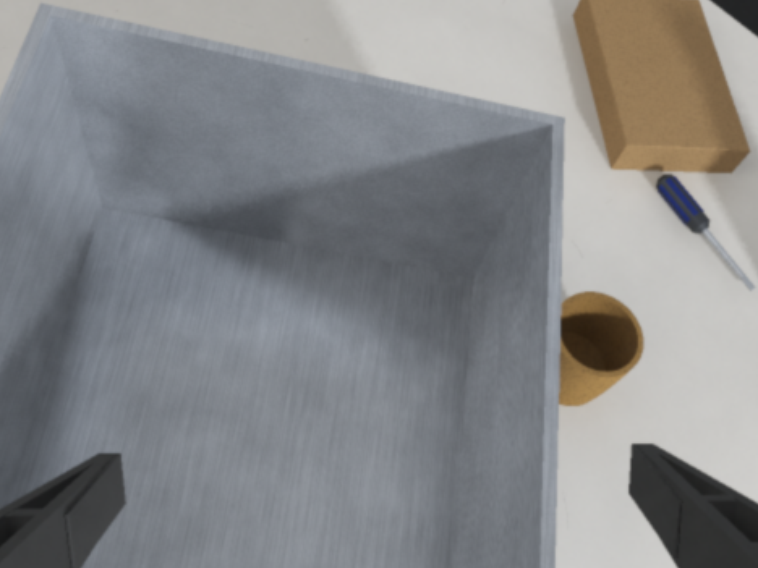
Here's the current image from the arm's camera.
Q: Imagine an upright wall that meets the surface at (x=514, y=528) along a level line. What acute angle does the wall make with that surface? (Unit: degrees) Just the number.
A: 0
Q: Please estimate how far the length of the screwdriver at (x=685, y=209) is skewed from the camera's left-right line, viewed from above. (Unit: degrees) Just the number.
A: 58
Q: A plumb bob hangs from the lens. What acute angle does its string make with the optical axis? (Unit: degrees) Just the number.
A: 31
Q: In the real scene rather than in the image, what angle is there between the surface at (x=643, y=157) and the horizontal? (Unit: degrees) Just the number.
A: 90
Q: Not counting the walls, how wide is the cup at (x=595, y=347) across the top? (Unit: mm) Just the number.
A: 43
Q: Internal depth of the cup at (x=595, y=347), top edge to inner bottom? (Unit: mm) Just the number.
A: 40
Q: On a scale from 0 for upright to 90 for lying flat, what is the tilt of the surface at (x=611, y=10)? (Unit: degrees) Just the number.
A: 90
